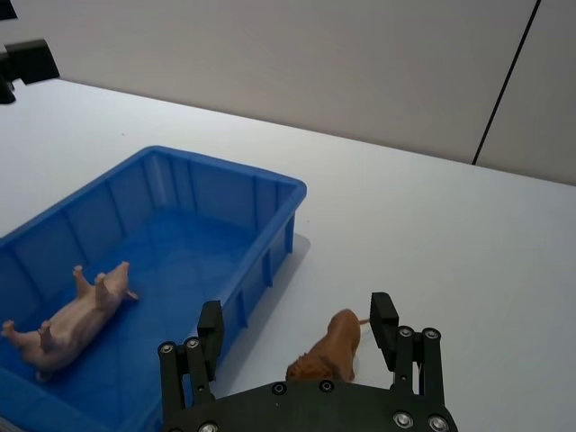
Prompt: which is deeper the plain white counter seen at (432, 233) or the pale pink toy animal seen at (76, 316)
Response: The plain white counter is the more distant one.

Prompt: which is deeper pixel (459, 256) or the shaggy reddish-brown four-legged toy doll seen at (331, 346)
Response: Pixel (459, 256) is the more distant one.

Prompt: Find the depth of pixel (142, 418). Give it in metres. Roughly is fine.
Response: Maybe 0.16 m.

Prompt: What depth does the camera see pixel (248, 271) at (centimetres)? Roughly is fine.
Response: Estimated at 24 cm.

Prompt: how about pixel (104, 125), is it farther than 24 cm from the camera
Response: yes

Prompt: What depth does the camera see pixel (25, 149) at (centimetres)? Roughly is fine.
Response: Roughly 50 cm from the viewpoint.

